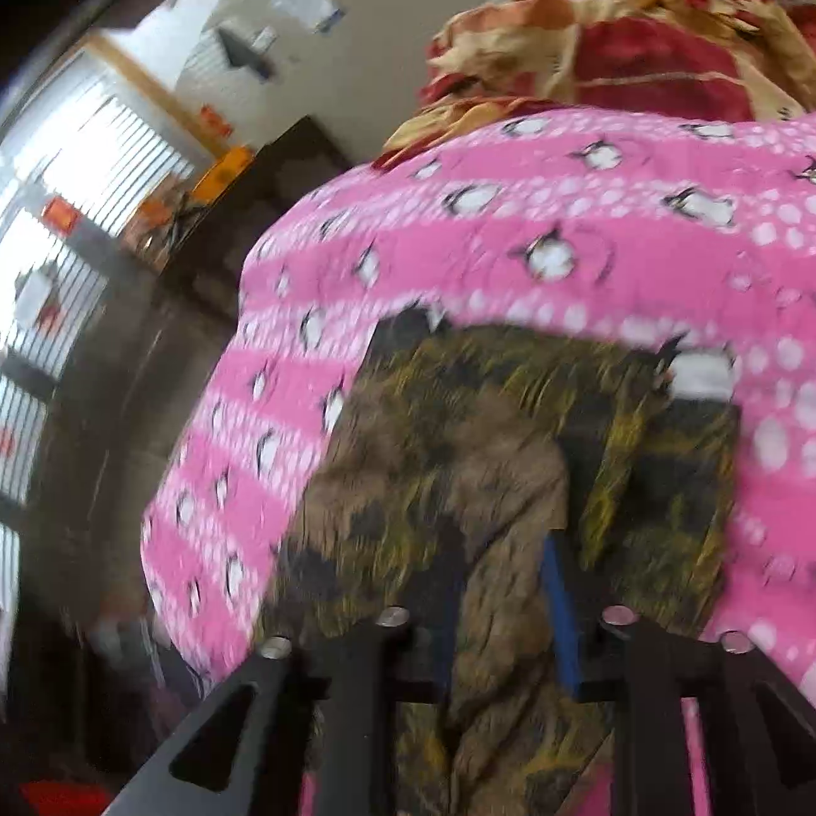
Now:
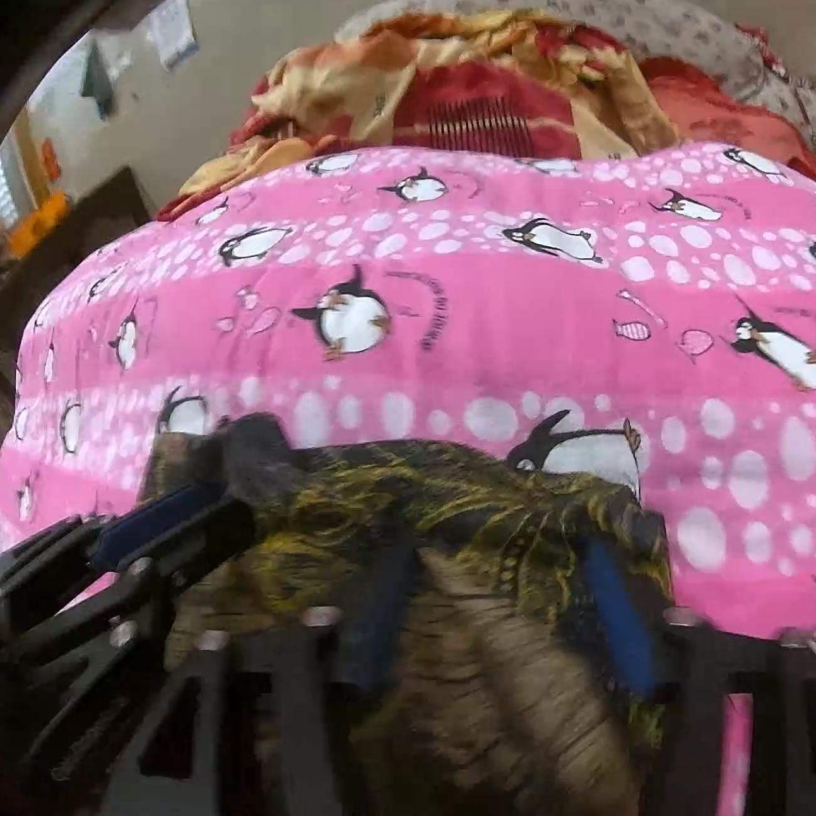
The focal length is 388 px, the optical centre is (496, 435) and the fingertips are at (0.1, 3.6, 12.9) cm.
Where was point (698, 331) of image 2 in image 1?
[793, 287]
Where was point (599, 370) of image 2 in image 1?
[712, 308]
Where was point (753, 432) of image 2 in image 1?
out of view
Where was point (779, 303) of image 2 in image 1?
out of view
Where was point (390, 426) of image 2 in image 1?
[569, 327]
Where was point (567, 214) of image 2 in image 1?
[717, 182]
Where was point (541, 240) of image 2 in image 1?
[691, 206]
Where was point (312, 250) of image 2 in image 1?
[520, 207]
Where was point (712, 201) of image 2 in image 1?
out of view
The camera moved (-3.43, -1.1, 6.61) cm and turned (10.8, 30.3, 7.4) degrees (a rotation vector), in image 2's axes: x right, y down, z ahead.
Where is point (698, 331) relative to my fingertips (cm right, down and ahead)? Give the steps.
Same point in image 1: (793, 287)
Lens distortion: too large to triangulate
Estimated depth ≈ 13.7 cm
Right of the camera ≈ 8.1 cm
Down from the camera ≈ -4.2 cm
Offset = (right, down, depth) - fingertips = (8.1, -4.2, 13.7) - (0.1, 3.6, 12.9) = (8.0, -7.8, 0.8) cm
Would the fingertips close on that exact spot? no
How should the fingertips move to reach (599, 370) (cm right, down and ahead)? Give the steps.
Same point in image 1: (712, 308)
Lens distortion: too large to triangulate
Estimated depth ≈ 13.2 cm
Right of the camera = (x - centre x) · depth / focal length = (599 - 496) · 13.2 / 388 = 3.5 cm
Down from the camera = (y - centre y) · depth / focal length = (370 - 435) · 13.2 / 388 = -2.2 cm
Offset = (right, down, depth) - fingertips = (3.5, -2.2, 13.2) - (0.1, 3.6, 12.9) = (3.4, -5.8, 0.3) cm
Would the fingertips close on that exact spot? no
